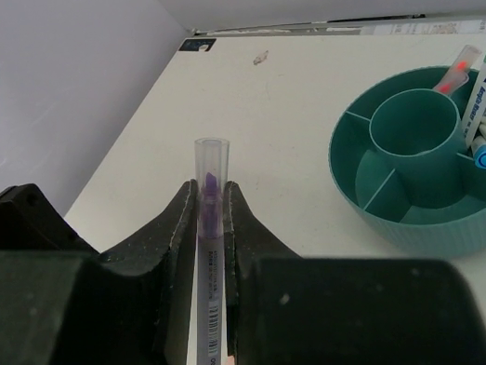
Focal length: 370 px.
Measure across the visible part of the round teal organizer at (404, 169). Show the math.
Actual size ≈ 16.1 cm
Opposite edges: (386, 80), (459, 254)
Size in pixels = √((459 - 386)² + (254 - 80)²) = 189 px
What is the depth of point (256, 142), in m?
0.529
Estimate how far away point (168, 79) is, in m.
0.778
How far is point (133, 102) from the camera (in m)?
0.827
